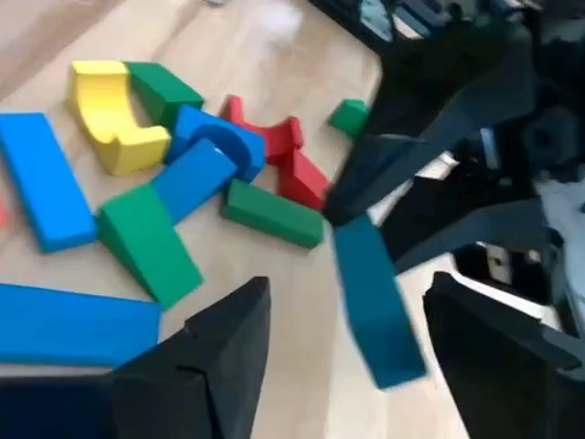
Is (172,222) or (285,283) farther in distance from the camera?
(285,283)

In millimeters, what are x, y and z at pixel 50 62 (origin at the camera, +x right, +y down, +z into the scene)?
(-150, -97, 252)

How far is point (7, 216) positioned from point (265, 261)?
14.1 centimetres

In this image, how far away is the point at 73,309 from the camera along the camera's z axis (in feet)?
0.58

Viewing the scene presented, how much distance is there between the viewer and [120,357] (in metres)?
0.18

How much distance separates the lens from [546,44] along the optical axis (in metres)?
0.14

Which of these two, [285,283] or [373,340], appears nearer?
[373,340]

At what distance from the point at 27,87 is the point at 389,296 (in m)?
0.24

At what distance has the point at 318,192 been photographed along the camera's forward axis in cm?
30.2

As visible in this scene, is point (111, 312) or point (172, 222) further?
point (172, 222)

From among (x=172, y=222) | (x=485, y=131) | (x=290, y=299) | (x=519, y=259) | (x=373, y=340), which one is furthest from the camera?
(x=290, y=299)

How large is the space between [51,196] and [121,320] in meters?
0.07

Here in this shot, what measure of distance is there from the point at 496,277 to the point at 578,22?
0.12m

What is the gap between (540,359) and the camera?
61 millimetres

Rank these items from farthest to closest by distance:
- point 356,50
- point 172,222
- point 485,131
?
point 356,50 > point 172,222 > point 485,131

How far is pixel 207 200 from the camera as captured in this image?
26.4cm

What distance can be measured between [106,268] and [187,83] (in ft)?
0.55

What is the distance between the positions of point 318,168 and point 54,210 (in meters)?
0.18

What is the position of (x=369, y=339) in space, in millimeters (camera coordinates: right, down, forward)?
(19, 30, 98)

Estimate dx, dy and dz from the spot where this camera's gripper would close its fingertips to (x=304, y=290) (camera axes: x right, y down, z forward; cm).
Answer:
(-0.7, 3.0, 16.2)

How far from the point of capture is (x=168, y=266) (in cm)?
21.7

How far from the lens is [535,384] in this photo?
0.203ft

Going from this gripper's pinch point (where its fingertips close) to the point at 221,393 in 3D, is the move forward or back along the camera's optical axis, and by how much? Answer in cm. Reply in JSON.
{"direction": "back", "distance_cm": 3.9}

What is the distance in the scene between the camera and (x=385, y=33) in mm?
542

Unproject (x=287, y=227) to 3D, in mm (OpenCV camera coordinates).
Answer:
(-3, 5, 273)

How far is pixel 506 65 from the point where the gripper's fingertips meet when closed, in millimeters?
86

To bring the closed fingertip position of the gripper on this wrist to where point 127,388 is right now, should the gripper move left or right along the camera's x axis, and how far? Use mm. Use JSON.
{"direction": "left", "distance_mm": 33}
